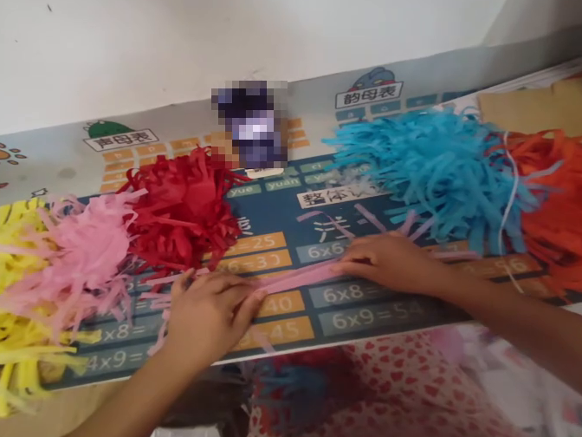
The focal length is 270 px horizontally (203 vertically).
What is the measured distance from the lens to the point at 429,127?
437 millimetres

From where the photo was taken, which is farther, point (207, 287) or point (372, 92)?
point (372, 92)

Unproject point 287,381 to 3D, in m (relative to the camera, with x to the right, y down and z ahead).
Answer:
(-0.007, 0.327, 0.430)

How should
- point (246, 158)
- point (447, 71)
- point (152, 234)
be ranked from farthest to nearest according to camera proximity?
point (447, 71)
point (246, 158)
point (152, 234)

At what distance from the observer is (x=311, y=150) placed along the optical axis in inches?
20.09

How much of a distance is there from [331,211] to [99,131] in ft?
1.511

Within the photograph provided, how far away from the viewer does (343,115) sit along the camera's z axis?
21.56 inches

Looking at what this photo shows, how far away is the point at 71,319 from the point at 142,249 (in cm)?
14.3

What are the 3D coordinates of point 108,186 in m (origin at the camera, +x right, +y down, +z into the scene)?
(-0.350, -0.081, 0.498)

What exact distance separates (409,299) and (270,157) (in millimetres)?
340

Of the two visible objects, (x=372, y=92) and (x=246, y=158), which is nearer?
(x=246, y=158)

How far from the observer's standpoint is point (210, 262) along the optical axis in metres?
0.391

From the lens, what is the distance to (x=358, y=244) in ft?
1.164

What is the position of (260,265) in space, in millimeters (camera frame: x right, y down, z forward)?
(-45, 87, 387)

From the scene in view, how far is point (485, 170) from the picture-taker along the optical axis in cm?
38.6

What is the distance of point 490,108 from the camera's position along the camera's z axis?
0.490 m

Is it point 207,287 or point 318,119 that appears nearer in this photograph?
point 207,287

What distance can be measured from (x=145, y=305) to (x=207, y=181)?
26.3cm

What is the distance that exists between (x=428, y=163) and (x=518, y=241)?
0.572ft

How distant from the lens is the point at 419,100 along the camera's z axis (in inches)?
21.28

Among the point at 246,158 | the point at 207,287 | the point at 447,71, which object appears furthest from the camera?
the point at 447,71

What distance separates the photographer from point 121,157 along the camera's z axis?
539 millimetres

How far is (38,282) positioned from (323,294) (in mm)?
378
